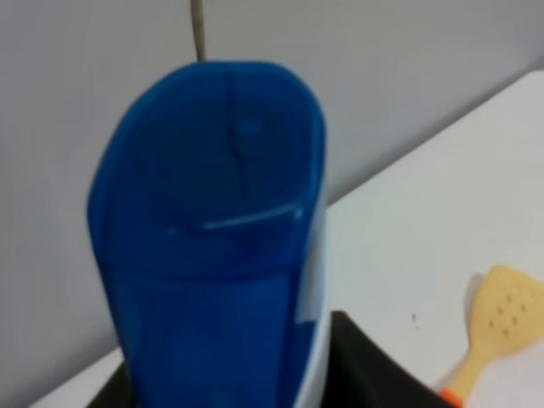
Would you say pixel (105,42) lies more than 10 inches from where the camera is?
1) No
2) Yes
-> 1)
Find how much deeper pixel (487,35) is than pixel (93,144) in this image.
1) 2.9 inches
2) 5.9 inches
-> 2)
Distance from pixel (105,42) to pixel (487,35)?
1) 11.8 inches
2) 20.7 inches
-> 1)
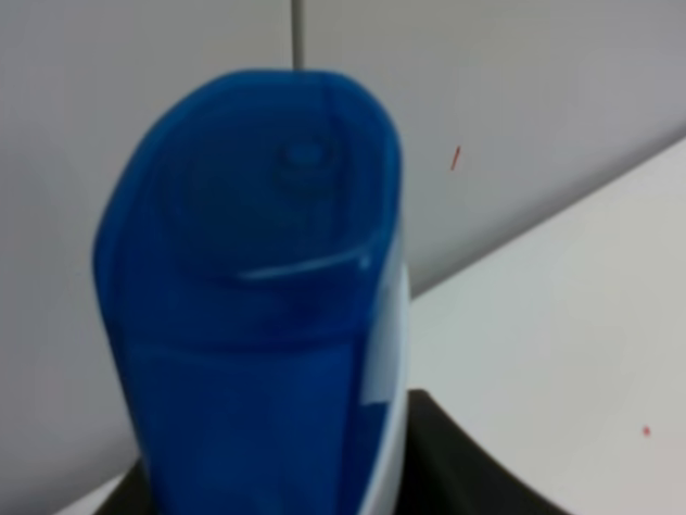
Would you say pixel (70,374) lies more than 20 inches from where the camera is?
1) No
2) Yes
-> 1)
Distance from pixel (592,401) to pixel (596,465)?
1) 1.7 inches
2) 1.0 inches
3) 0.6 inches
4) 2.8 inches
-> 2)
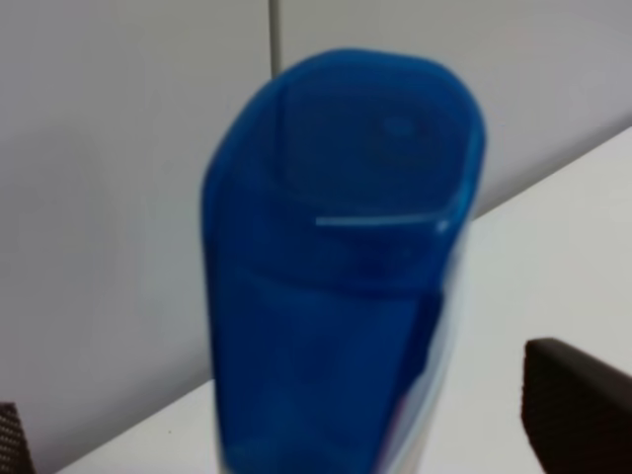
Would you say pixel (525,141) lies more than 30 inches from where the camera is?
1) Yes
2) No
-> 2)
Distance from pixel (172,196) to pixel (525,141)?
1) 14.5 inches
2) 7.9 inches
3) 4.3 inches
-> 2)
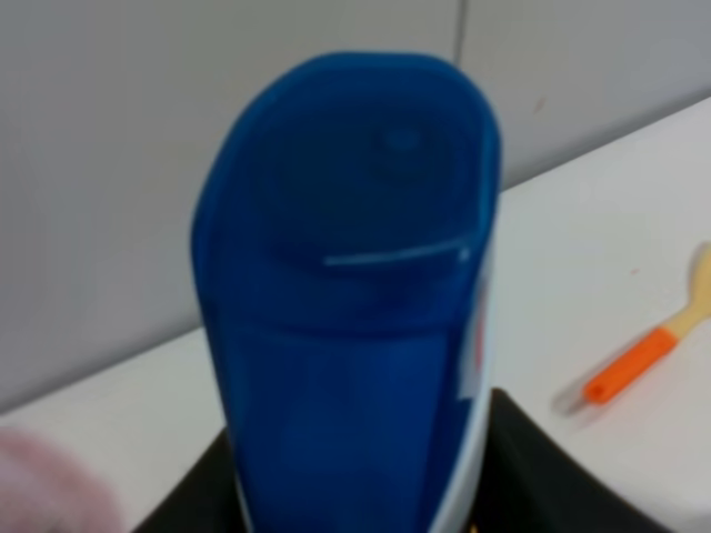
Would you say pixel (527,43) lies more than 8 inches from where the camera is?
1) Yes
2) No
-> 1)
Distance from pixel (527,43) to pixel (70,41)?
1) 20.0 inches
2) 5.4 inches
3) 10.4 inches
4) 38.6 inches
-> 3)
